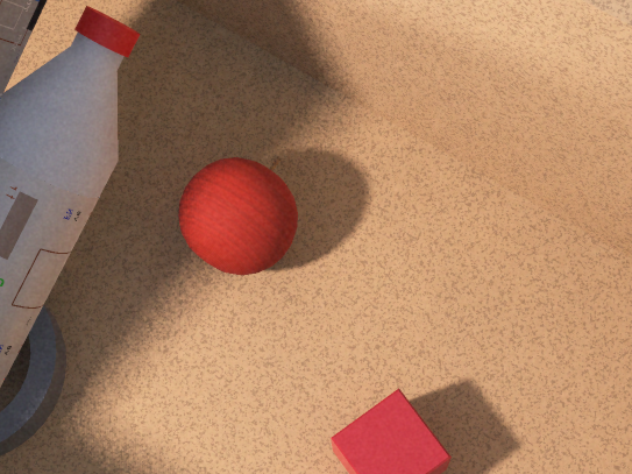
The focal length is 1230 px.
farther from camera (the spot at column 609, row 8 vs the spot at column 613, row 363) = spot at column 613, row 363
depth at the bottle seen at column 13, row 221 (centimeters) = 59.2
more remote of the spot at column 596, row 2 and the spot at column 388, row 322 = spot at column 388, row 322
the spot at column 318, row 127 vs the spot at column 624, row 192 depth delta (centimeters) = 9.8
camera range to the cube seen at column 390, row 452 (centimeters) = 61.1
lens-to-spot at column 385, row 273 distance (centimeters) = 68.6
